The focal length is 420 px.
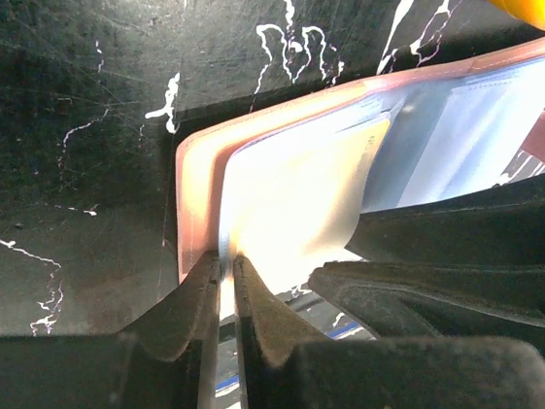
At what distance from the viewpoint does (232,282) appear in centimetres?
15.4

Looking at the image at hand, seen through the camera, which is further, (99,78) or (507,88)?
(507,88)

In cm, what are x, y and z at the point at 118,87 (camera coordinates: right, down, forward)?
(-3.3, -2.5, 8.7)

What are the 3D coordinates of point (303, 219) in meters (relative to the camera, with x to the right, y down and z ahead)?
(0.010, 0.005, 0.149)

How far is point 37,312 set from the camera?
0.410 feet

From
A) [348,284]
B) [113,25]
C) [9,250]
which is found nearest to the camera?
[113,25]

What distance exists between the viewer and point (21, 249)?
104 millimetres

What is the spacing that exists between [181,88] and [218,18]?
1.7 cm

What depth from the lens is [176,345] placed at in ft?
0.23

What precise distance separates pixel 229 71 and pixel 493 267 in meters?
0.09

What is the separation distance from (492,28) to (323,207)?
0.08 meters

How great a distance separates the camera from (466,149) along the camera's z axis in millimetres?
174

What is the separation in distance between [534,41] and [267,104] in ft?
0.36

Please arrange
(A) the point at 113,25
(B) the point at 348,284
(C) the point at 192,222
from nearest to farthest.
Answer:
(A) the point at 113,25
(C) the point at 192,222
(B) the point at 348,284

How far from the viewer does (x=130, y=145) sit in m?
0.10

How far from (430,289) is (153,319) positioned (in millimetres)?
83

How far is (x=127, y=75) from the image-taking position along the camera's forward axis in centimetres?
8.6

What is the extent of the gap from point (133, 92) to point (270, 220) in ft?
0.21

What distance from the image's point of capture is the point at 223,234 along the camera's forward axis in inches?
5.23

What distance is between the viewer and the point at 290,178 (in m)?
0.13

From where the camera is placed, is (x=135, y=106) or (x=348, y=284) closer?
(x=135, y=106)

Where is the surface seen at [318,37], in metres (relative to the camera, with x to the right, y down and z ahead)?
(0.011, -0.042, 0.107)

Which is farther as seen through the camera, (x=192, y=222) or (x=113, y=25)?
(x=192, y=222)
